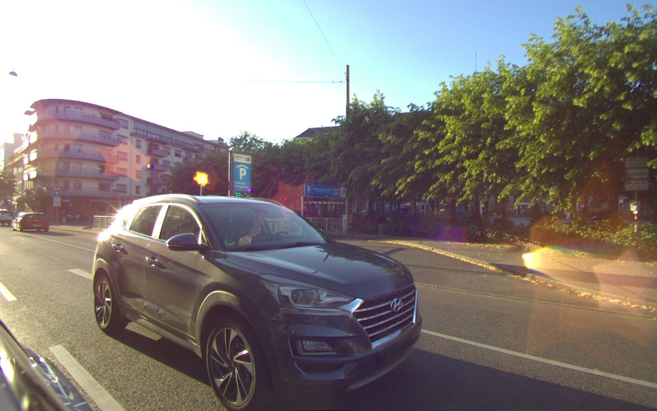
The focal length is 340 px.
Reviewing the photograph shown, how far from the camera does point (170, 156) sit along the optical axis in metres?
71.8

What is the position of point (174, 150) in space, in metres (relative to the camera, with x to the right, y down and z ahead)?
(-31.80, -11.03, 72.70)

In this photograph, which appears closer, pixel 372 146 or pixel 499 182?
pixel 499 182

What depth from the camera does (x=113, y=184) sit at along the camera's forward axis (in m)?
58.5

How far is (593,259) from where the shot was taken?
10.2 meters

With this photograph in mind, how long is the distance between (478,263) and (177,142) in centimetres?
7436

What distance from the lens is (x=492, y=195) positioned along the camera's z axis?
14.3 meters

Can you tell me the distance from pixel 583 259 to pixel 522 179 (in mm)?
3327

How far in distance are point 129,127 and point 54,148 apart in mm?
11900

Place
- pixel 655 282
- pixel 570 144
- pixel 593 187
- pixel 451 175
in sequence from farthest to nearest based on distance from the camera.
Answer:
pixel 451 175 > pixel 593 187 > pixel 570 144 > pixel 655 282

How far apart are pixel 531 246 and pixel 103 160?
2410 inches

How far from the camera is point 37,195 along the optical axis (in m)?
52.1

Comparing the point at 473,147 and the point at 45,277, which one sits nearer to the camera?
the point at 45,277

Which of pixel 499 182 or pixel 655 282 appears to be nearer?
pixel 655 282

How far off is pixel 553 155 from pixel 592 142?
43.9 inches

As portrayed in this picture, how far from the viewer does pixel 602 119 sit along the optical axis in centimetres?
1072

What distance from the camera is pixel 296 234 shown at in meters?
4.18

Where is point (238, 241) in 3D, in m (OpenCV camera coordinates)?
(-1.11, 0.48, 4.48)

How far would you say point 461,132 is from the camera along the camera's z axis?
14.5m

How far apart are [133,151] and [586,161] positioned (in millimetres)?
67855

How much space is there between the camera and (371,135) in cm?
2261

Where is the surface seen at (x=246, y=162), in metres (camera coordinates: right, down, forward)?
(-3.57, -1.87, 15.74)

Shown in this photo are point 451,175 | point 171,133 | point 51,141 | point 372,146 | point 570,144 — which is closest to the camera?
point 570,144
